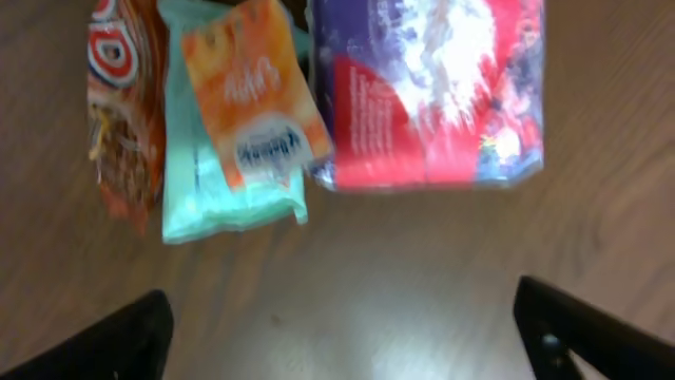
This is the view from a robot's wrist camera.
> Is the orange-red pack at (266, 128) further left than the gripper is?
yes
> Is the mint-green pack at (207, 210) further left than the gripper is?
yes
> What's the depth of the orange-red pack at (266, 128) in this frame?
150 mm
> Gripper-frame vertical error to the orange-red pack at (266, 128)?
up 33 mm
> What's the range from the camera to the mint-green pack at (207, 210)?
177 mm
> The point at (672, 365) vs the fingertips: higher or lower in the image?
lower
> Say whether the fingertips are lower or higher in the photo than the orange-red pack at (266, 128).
lower
